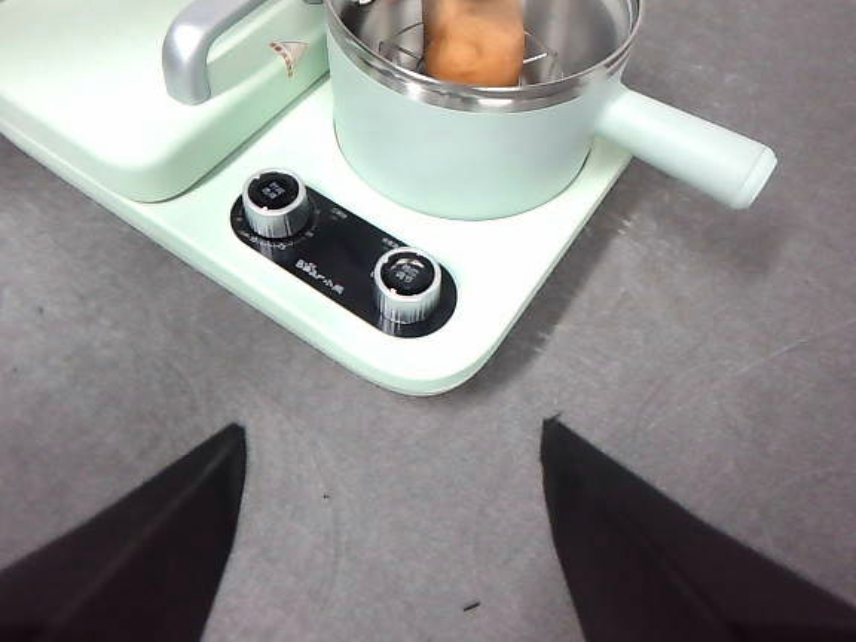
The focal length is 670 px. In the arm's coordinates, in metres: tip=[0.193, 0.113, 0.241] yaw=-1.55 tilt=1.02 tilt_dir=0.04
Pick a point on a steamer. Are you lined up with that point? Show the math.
Steamer: pixel (455, 152)
Going straight down, the gripper lands: below the image
Error right in the image ~ 0.026 m
Error up in the image ~ 0.196 m
Image right, in the arm's axes = (cos(yaw), sin(yaw)) = (cos(-1.55), sin(-1.55)) = (0.021, -1.000)
Image up, in the arm's axes = (-sin(yaw), cos(yaw)) = (1.000, 0.021)
Move = error right * image right + error up * image up = 0.026 * (0.021, -1.000) + 0.196 * (1.000, 0.021) = (0.197, -0.022) m
New position = tip + move = (0.193, 0.113) + (0.197, -0.022) = (0.390, 0.091) m
Length of the move = sqrt(0.197**2 + (-0.022)**2) = 0.198 m
Lined up (within 0.02 m)? 0.198 >= 0.02, so no
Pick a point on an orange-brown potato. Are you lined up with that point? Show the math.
Orange-brown potato: pixel (474, 27)
Going straight down, the gripper lands: below the image
Error right in the image ~ 0.036 m
Error up in the image ~ 0.249 m
Image right, in the arm's axes = (cos(yaw), sin(yaw)) = (cos(-1.55), sin(-1.55)) = (0.021, -1.000)
Image up, in the arm's axes = (-sin(yaw), cos(yaw)) = (1.000, 0.021)
Move = error right * image right + error up * image up = 0.036 * (0.021, -1.000) + 0.249 * (1.000, 0.021) = (0.250, -0.031) m
New position = tip + move = (0.193, 0.113) + (0.250, -0.031) = (0.443, 0.082) m
Length of the move = sqrt(0.250**2 + (-0.031)**2) = 0.252 m
Lined up (within 0.02 m)? 0.252 >= 0.02, so no
